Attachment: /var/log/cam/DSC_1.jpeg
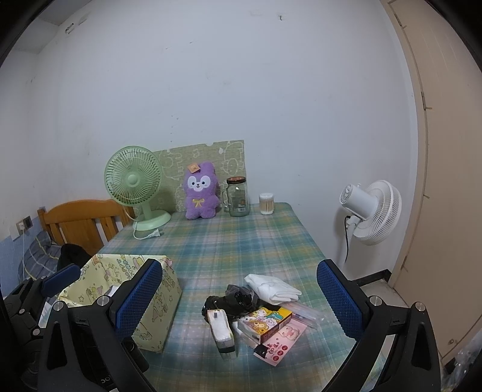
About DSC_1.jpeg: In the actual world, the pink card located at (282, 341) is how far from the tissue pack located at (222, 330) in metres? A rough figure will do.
The Euclidean distance from the pink card located at (282, 341) to the tissue pack located at (222, 330) measures 0.10m.
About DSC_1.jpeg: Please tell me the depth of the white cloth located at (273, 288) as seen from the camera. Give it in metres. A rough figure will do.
The z-distance from the camera to the white cloth located at (273, 288) is 0.27m.
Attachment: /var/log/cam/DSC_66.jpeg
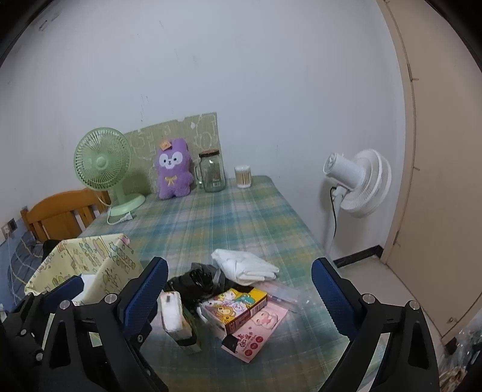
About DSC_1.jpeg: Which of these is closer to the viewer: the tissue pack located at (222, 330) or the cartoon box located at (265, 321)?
In the comparison between the tissue pack located at (222, 330) and the cartoon box located at (265, 321), the closer to the camera is the tissue pack.
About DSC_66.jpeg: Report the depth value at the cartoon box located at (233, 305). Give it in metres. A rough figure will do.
The distance between the camera and the cartoon box located at (233, 305) comes out to 0.20m.
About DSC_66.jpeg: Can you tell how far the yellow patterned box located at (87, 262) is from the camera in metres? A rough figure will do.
The camera is separated from the yellow patterned box located at (87, 262) by 0.27m.
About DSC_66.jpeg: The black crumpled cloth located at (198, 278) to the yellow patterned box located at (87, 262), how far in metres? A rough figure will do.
Measured in 3D, the distance from the black crumpled cloth located at (198, 278) to the yellow patterned box located at (87, 262) is 0.27m.
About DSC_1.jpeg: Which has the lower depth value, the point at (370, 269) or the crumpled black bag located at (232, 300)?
The point at (370, 269) and the crumpled black bag located at (232, 300) differ in depth, and the closer of them is the crumpled black bag located at (232, 300).
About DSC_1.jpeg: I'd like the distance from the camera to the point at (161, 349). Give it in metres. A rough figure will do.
The z-distance from the camera to the point at (161, 349) is 0.21m.
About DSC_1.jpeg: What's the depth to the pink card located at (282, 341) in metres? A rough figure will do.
The z-distance from the camera to the pink card located at (282, 341) is 0.22m.
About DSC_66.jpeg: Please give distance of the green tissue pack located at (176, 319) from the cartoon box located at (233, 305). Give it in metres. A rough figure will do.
A straight line from the green tissue pack located at (176, 319) to the cartoon box located at (233, 305) would be 0.07m long.
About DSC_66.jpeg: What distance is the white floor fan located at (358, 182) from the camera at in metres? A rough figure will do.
From where the picture was taken, the white floor fan located at (358, 182) is about 0.60m away.
